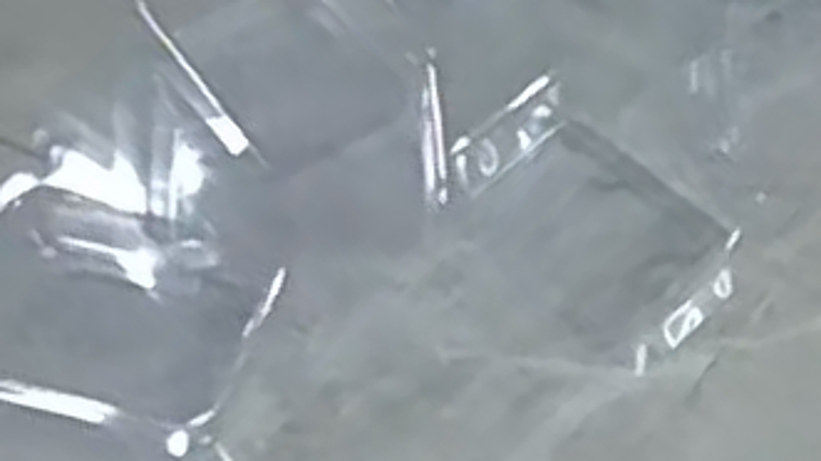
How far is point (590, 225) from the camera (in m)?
0.417
